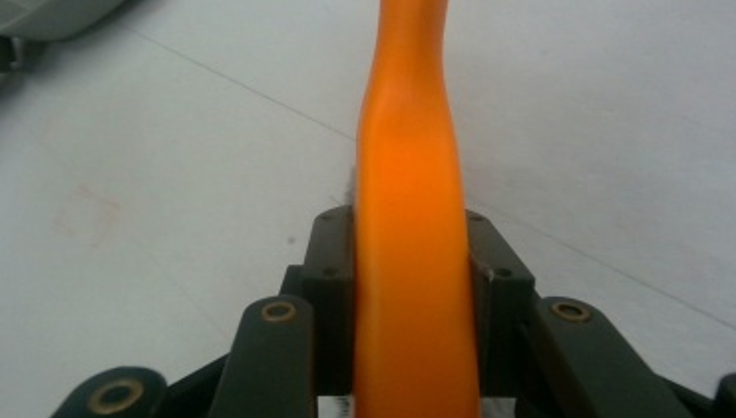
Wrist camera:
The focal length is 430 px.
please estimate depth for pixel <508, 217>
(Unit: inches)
5.6 inches

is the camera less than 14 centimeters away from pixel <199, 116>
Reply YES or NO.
NO

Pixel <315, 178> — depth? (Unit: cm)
17.7 centimeters

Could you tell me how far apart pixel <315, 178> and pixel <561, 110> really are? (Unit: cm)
9.4 centimeters

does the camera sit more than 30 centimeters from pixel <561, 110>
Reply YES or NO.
NO

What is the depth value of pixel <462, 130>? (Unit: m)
0.159 meters

